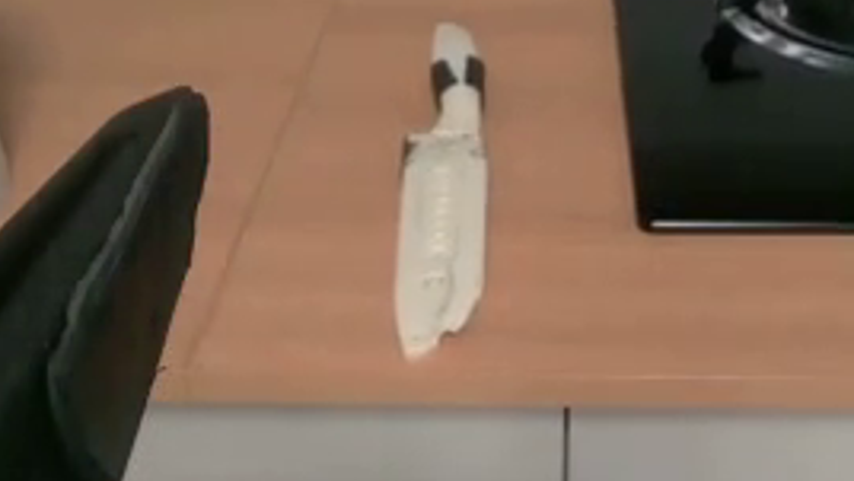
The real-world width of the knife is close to 3.9 centimeters.
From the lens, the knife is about 45.6 centimeters away.
